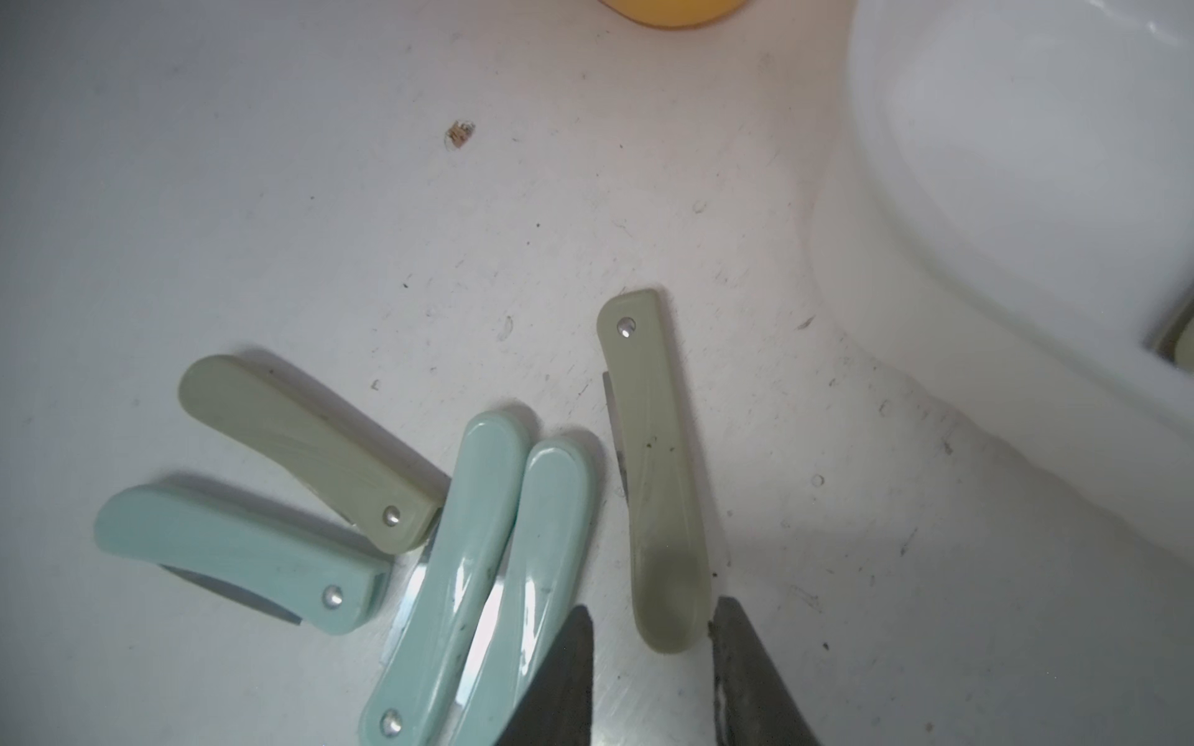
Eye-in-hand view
gripper opening for the clamped grey-green knife @ (669, 555) (cm): 2
straight-line distance the clamped grey-green knife @ (669, 555) to the pale mint-blue fruit knife @ (280, 568) (cm): 12
